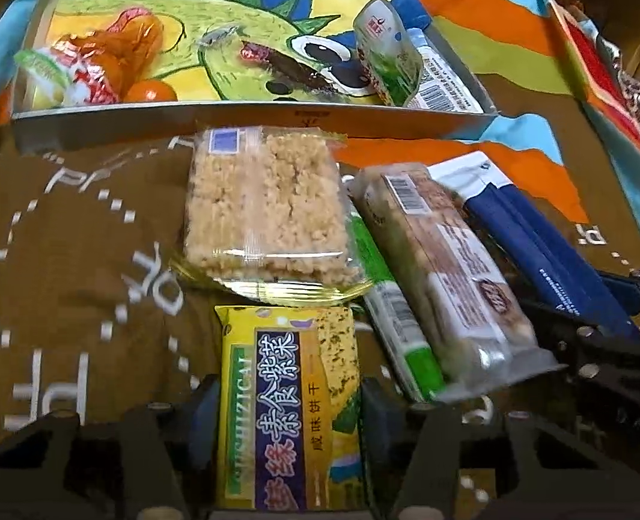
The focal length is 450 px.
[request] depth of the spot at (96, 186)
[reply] 6.9 in from the camera.
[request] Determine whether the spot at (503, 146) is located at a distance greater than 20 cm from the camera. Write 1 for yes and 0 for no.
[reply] 1
